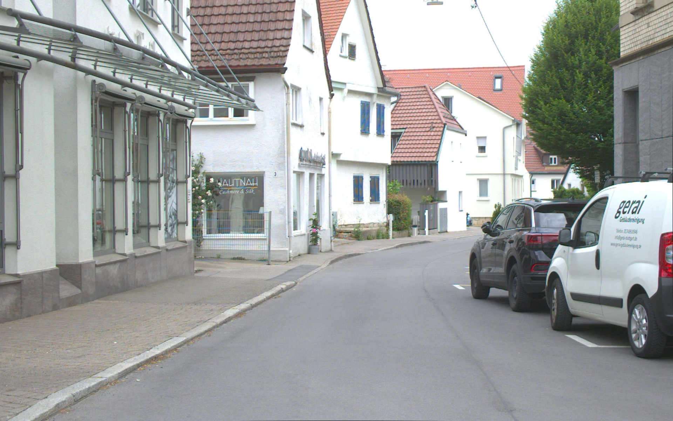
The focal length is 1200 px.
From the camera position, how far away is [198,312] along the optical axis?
16.4 m

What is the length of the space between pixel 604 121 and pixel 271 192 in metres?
13.9

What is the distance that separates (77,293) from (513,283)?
6.07 meters

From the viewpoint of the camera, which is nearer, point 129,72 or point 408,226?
point 129,72

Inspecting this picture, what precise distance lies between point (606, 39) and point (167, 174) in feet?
91.0

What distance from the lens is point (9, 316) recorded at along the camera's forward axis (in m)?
14.2

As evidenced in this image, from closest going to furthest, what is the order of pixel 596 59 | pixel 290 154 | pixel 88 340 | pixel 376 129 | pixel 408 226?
1. pixel 88 340
2. pixel 290 154
3. pixel 596 59
4. pixel 376 129
5. pixel 408 226

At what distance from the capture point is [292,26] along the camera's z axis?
31.8 m

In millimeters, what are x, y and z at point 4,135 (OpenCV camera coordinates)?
(-3975, -841, 14449)

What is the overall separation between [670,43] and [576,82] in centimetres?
2498

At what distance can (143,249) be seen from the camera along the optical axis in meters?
20.1

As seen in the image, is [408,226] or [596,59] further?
[408,226]

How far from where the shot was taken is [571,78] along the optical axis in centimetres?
4583

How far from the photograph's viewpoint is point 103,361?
11043 millimetres

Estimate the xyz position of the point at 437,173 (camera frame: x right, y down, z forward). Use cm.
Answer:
(546, -171, 6372)

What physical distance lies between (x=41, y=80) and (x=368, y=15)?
109ft

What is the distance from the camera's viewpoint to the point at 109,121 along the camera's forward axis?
19305 mm

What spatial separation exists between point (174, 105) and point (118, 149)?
321cm

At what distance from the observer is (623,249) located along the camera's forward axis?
12.0 m

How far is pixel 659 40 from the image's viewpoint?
2122cm

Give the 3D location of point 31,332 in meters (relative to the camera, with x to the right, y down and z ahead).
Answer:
(-3.38, 1.40, 13.36)

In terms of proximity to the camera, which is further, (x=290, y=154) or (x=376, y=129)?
(x=376, y=129)

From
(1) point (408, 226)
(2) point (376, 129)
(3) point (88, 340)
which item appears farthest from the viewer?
(1) point (408, 226)
